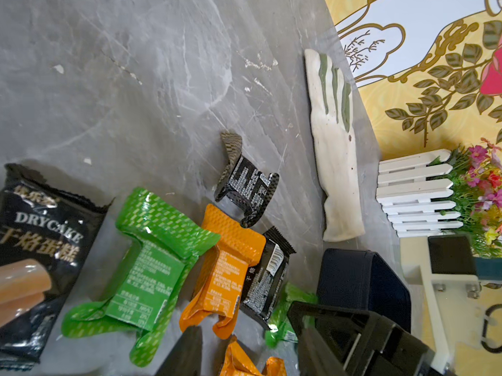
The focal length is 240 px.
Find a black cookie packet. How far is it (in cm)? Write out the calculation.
Position in the image: (265, 275)
Edge pixels: (251, 317), (281, 235)
Apparent size = sqrt((281 - 251)^2 + (317 - 235)^2) = 87 px
True size: about 7.7 cm
Distance = focal length * true size / apparent size = 240 * 7.7 / 87 = 21.2 cm
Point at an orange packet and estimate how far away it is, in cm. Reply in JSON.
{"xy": [236, 252], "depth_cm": 20.6}
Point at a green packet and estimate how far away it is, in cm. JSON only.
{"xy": [136, 306], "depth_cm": 14.1}
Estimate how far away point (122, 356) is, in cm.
14.9
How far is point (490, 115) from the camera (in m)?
0.450
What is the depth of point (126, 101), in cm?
16.4
